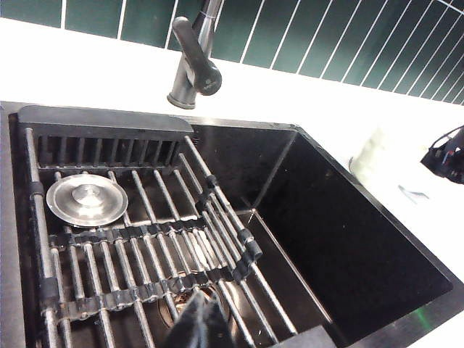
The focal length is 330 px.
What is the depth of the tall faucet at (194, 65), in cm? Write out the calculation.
True span ≈ 12.9 cm
Edge pixels: (194, 107), (195, 20)
Apparent span = √((195 − 194)² + (107 − 20)²) = 87 px
Distance = focal length × true span / apparent span = 330 × 12.9 / 87 = 48.9 cm
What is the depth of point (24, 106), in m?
0.377
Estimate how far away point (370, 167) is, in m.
0.626
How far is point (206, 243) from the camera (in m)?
0.422
